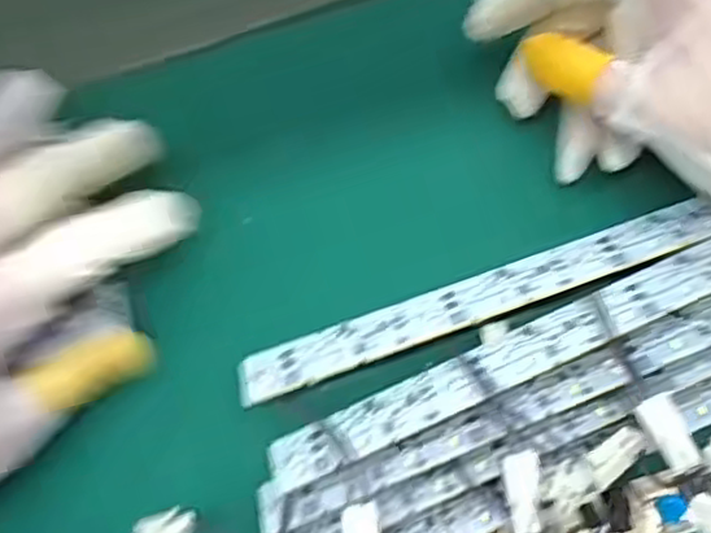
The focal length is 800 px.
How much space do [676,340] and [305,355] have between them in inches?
5.41

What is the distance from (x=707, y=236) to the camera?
0.936ft

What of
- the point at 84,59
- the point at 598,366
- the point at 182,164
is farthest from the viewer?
the point at 84,59

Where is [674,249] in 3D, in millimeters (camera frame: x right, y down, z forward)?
(120, -7, 288)

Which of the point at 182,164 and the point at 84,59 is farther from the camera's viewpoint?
the point at 84,59

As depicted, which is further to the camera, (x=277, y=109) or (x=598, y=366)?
(x=277, y=109)

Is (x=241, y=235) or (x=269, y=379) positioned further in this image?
(x=241, y=235)

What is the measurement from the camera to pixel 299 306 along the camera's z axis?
1.208 ft

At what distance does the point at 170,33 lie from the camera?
0.558m

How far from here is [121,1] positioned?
54.9cm

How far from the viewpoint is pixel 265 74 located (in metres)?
0.381

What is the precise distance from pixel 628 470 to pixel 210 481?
0.578 ft

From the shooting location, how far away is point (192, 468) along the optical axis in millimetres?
343

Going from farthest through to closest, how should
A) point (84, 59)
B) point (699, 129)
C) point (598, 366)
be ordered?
point (84, 59) → point (598, 366) → point (699, 129)

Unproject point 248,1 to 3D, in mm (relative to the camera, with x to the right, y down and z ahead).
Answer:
(-70, -178, 566)

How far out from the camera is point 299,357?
30.2 centimetres

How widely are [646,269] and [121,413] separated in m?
0.212

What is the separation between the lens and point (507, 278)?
0.303 m

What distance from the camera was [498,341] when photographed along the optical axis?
0.964ft

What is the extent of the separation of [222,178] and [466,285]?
0.128m

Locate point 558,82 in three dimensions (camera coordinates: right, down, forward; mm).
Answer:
(77, -70, 296)

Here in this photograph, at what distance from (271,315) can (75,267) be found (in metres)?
0.098

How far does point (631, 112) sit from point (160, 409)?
0.712ft
